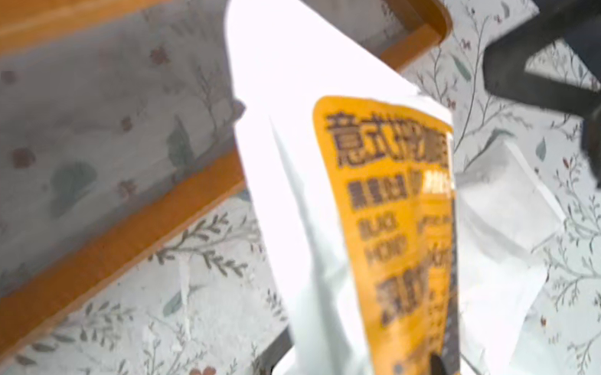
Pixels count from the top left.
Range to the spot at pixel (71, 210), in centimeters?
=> 29.1 centimeters
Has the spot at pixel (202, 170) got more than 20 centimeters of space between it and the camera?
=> yes
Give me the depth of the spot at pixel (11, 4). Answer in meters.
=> 0.143 meters
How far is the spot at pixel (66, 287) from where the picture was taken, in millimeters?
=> 256 millimeters
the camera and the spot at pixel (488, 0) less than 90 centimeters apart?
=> yes
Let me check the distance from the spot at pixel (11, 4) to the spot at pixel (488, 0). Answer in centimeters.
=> 52.3 centimeters
